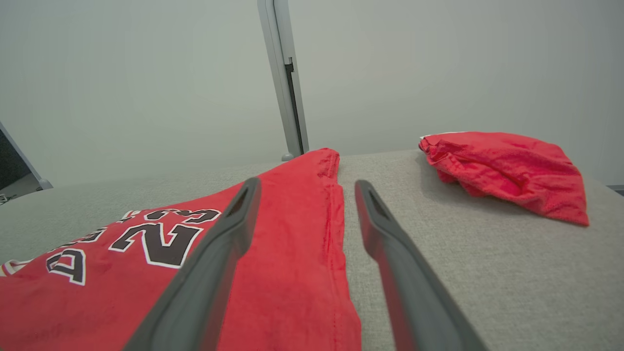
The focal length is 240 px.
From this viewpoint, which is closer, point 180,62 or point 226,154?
point 180,62

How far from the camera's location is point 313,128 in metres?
0.659

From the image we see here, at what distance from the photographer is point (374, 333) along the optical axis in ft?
0.517

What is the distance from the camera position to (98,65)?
616 millimetres

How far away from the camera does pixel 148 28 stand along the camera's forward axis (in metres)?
0.560

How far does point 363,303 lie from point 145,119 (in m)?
0.770

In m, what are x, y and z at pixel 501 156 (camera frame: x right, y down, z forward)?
(0.196, -0.017, 0.235)

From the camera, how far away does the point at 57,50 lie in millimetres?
603

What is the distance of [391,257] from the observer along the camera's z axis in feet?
0.235

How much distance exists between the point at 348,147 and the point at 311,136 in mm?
111

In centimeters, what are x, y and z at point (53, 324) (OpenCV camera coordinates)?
(-18.9, 11.3, 16.4)

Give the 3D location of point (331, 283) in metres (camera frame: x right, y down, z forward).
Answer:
(0.017, 0.082, 0.175)

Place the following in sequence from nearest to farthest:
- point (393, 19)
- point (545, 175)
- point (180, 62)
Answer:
1. point (545, 175)
2. point (393, 19)
3. point (180, 62)

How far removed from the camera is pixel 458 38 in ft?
1.684

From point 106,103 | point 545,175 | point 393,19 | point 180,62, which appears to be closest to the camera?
point 545,175

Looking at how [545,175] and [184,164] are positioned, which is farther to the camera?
[184,164]

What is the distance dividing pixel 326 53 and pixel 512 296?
1.805ft

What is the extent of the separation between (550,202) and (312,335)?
0.250 m

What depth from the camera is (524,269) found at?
180 millimetres

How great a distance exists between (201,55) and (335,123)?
1.240ft

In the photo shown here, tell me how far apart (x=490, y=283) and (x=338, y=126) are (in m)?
0.522

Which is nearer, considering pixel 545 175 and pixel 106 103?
pixel 545 175

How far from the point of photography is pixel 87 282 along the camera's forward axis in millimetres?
182
